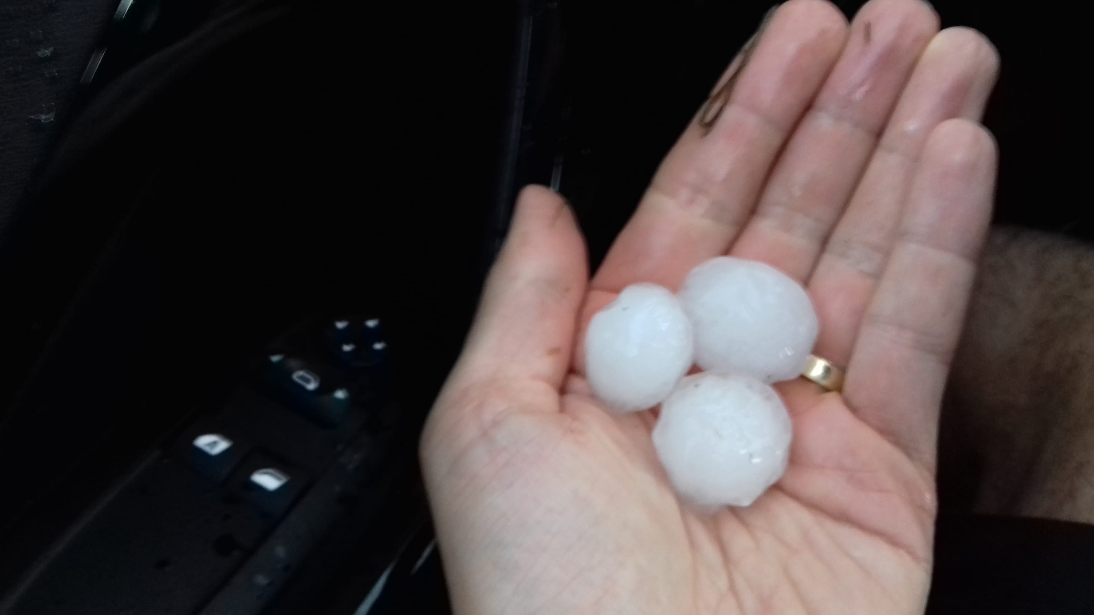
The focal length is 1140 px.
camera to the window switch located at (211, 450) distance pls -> The window switch located at (211, 450) sits about 0.405 m away.
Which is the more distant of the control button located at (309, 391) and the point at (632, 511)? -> I'd go with the control button located at (309, 391).
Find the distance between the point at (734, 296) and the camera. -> 0.406 m, roughly.
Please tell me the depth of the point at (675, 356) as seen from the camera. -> Depth: 0.398 m.
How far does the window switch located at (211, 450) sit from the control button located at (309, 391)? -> Approximately 0.043 m.
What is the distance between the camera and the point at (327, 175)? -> Maybe 0.426 m.
